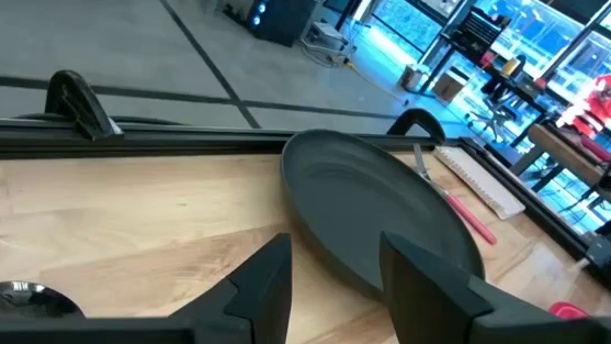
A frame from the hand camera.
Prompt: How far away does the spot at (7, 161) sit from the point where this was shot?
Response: roughly 0.243 metres

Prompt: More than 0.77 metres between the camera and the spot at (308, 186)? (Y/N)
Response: N

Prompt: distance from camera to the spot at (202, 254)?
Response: roughly 0.264 metres

